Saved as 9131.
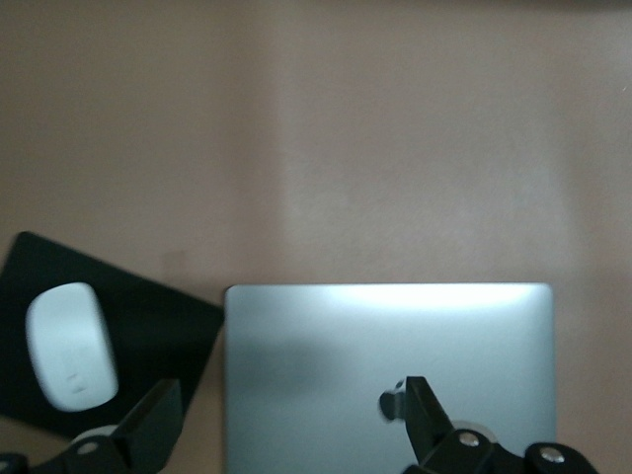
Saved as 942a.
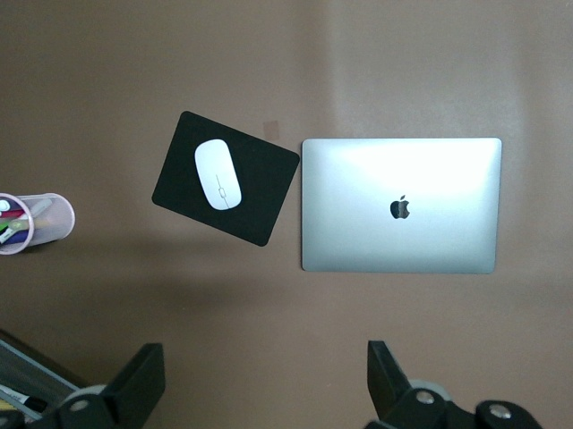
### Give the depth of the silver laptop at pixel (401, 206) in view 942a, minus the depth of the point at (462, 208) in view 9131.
177mm

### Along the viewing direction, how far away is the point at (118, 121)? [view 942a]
569mm

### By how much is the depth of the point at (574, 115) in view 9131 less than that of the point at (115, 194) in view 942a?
210mm

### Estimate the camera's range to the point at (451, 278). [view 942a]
555mm

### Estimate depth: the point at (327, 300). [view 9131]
351mm

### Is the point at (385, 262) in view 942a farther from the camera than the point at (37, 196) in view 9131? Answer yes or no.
yes

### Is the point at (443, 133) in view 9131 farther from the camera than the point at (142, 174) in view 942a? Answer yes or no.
no

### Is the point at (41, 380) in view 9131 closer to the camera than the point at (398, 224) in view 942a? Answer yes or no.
yes

